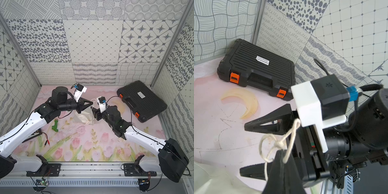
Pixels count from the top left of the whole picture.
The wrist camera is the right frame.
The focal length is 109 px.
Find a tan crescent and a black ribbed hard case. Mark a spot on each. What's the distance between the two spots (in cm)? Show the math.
Tan crescent: pixel (246, 102), depth ≈ 48.7 cm
Black ribbed hard case: pixel (261, 67), depth ≈ 54.8 cm
Gap across the image ≈ 16.9 cm
Depth gap = 54.8 - 48.7 = 6.1 cm
Total distance = √(gap across the image² + depth gap²) = √(16.9² + 6.1²) = 18.0 cm
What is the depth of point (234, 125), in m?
0.410
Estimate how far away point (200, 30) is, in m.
0.458
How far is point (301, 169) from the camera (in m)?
0.124
